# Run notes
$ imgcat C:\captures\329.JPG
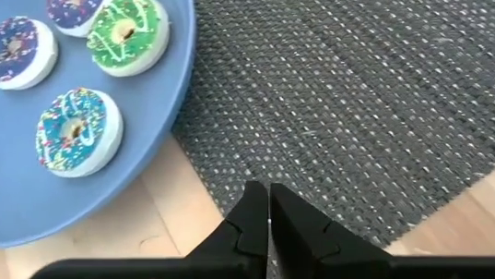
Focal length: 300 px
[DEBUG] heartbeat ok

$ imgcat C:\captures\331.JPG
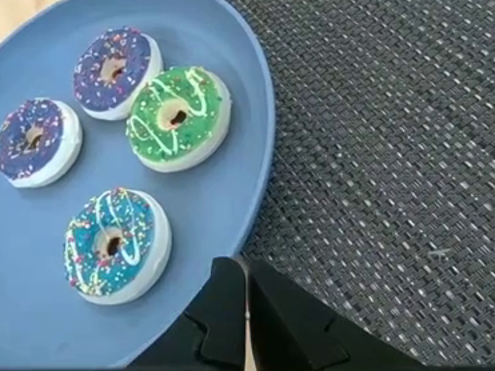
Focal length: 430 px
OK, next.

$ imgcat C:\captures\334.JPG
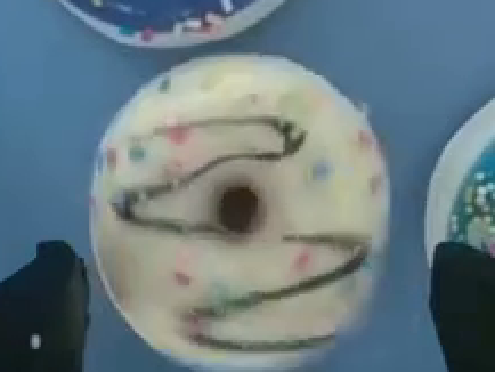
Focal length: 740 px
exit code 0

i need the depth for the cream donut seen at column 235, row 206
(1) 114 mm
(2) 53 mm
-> 1
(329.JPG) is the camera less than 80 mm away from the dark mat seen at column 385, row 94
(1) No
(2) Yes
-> 1
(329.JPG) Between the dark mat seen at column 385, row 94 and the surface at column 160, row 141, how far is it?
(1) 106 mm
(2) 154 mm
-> 1
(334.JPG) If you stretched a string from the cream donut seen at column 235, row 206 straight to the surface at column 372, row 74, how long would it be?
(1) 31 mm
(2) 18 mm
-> 1
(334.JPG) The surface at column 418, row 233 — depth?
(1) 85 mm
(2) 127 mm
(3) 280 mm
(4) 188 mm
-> 2
